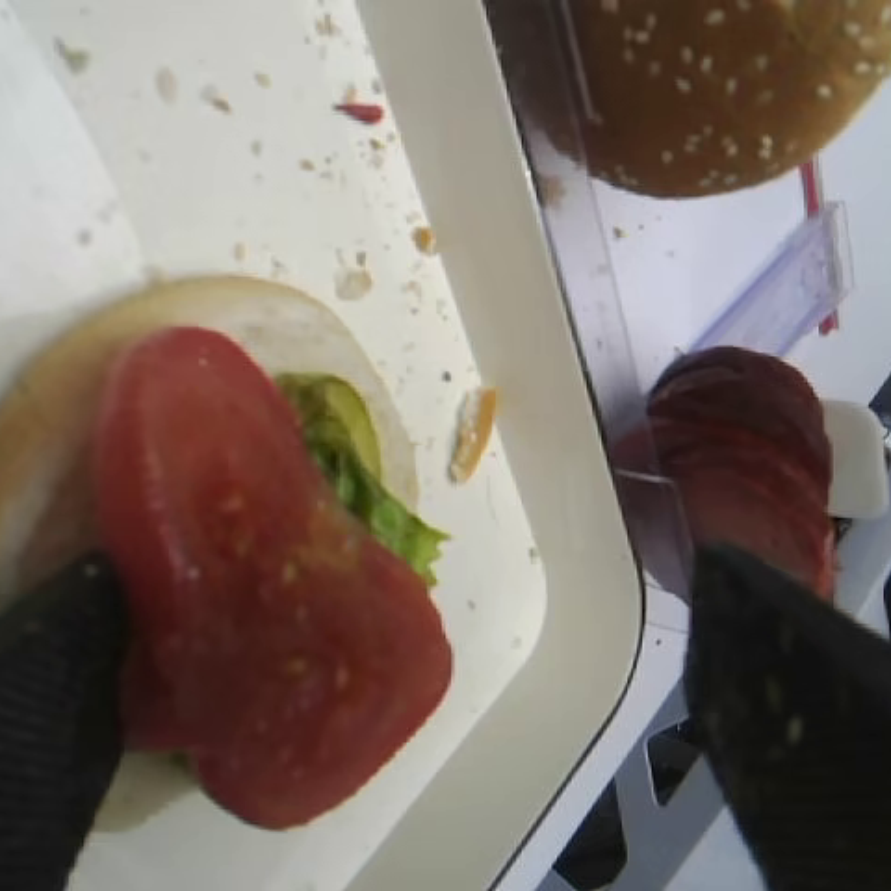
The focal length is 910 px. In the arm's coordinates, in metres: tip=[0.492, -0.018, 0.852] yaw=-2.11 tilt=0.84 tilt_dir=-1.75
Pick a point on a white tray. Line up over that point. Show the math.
White tray: pixel (0, 190)
Spot straight below the gripper: (325, 584)
Gap right in the image ≈ -0.026 m
Gap up in the image ≈ 0.058 m
Image right, in the arm's axes = (cos(yaw), sin(yaw)) = (cos(-2.11), sin(-2.11)) = (-0.513, -0.858)
Image up, in the arm's axes = (-sin(yaw), cos(yaw)) = (0.858, -0.513)
Move = gap right · image right + gap up · image up = -0.026 · (-0.513, -0.858) + 0.058 · (0.858, -0.513) = (0.063, -0.007) m
Target = tip + move = (0.492, -0.018) + (0.063, -0.007) = (0.555, -0.025) m
Length of the move = √(0.063² + (-0.007)²) = 0.063 m
Lined up before the move (within 0.02 m)? 0.063 ≥ 0.02, so no
